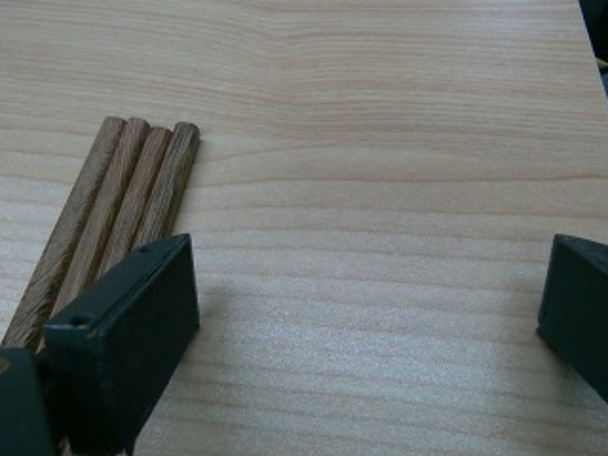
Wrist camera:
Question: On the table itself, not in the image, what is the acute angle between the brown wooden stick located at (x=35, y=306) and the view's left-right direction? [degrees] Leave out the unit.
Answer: 82

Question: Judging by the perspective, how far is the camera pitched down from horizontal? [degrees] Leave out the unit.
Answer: 62

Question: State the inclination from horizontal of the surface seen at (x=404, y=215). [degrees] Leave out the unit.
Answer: 0

